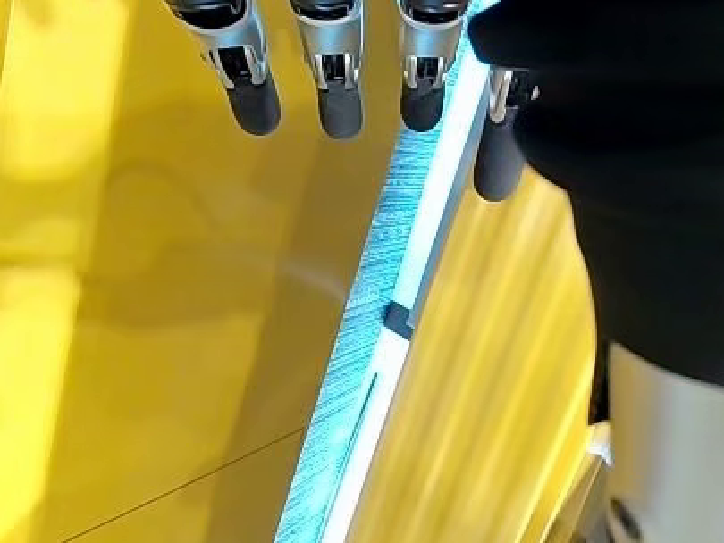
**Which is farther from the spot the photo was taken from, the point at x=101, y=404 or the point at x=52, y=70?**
The point at x=101, y=404

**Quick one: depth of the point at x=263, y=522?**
67.8 cm

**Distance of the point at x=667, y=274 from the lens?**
5.5 cm

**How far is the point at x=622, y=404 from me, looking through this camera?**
6.7 cm

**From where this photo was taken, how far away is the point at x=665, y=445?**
6.4 cm

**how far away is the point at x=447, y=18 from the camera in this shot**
12.8 cm

